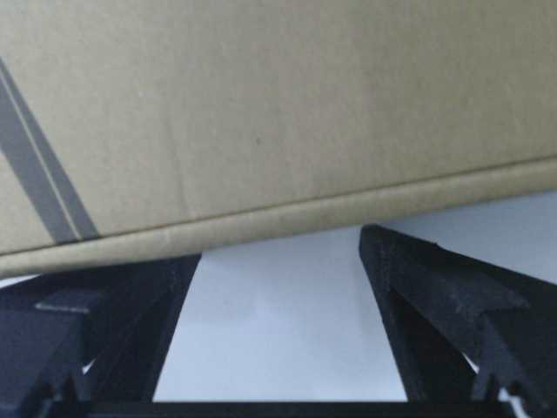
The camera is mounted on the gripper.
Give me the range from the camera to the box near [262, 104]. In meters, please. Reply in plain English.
Relative to the camera, the box near [262, 104] sits at a depth of 0.081 meters.

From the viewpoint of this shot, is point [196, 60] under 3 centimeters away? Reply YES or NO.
NO.

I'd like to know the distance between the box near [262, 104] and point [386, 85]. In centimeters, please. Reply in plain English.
The vector from the box near [262, 104] to point [386, 85] has a length of 1.8 centimeters.

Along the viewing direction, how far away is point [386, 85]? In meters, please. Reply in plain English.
From the lens, point [386, 85] is about 0.081 meters away.

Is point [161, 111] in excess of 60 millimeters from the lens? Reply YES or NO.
YES.

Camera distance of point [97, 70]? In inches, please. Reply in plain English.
The estimated depth of point [97, 70] from the camera is 3.1 inches.

